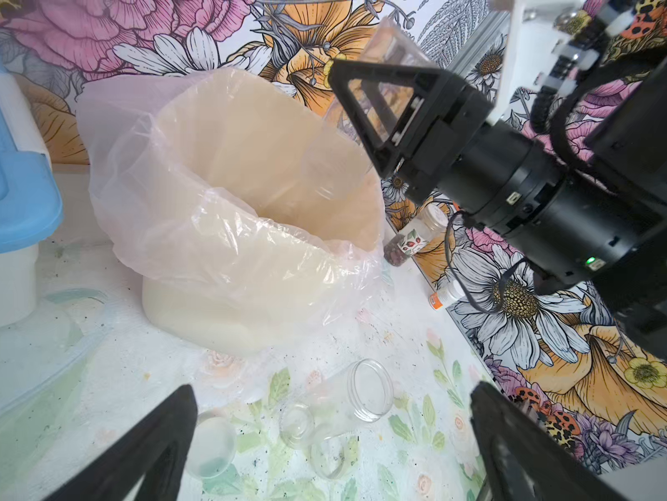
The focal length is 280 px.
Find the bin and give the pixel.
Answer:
(229, 313)

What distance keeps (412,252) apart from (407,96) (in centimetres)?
54.0

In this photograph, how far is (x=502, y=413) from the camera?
0.080 m

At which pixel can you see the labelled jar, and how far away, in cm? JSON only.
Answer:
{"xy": [413, 237], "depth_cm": 66.9}

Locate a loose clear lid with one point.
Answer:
[211, 446]

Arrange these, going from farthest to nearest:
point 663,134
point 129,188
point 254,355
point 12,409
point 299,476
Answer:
point 254,355
point 299,476
point 12,409
point 129,188
point 663,134

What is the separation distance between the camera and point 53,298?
331mm

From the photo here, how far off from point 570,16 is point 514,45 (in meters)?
0.032

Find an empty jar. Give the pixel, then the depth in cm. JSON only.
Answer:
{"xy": [369, 395], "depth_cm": 27.7}

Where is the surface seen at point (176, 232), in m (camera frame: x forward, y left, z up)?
(0.197, 0.109, 0.012)

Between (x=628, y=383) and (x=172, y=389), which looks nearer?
(x=172, y=389)

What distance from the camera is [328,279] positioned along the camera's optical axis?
21.4 centimetres

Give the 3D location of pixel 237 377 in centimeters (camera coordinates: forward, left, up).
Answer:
(38.9, 13.0, -16.0)

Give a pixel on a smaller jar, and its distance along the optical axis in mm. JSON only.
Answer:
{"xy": [297, 423], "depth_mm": 398}

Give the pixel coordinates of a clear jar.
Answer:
[388, 48]

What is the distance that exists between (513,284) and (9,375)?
885mm

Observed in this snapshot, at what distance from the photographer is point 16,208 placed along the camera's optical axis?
202 mm

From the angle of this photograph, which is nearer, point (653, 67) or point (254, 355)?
point (653, 67)

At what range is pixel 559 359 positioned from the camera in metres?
0.664

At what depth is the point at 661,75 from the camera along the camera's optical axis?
13.1 cm

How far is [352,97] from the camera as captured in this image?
193 mm

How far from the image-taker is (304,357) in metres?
0.459

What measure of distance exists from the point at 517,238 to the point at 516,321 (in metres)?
0.659
